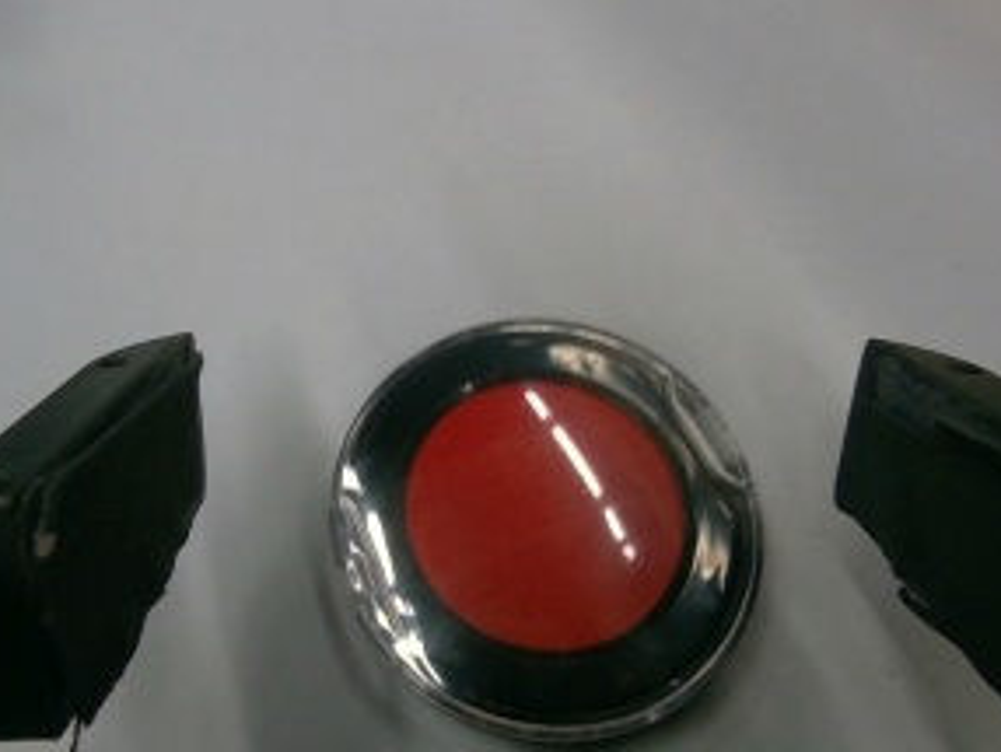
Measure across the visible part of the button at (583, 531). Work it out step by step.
Real size ≈ 6.0 cm
Opposite edges: (334, 531), (757, 531)
Size in the image = 757 − 334 = 423 px
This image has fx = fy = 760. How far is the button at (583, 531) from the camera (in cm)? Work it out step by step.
Distance = focal length × real size / size in the image = 760 × 6.0 / 423 = 10.8 cm
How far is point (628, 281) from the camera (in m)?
0.141
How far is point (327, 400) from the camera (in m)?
0.127
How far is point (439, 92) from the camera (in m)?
0.169
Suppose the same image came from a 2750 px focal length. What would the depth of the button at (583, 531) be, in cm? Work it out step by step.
Distance = focal length × real size / size in the image = 2750 × 6.0 / 423 = 39.0 cm
